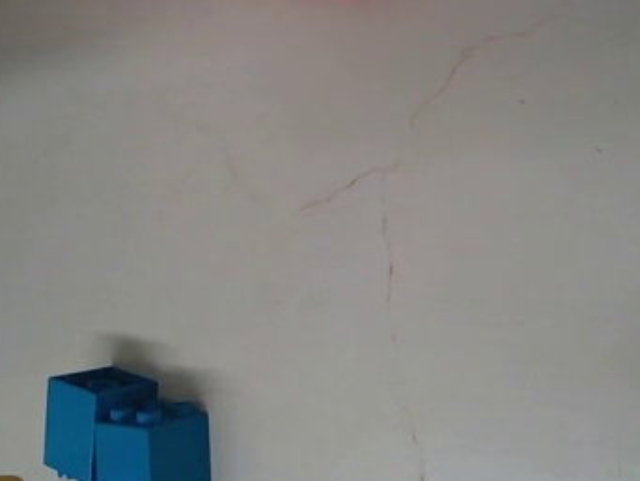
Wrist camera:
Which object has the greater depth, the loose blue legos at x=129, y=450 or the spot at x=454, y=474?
loose blue legos at x=129, y=450
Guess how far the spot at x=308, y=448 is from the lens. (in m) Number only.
0.273
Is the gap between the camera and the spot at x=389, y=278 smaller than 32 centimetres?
yes
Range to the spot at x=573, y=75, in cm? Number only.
21.3
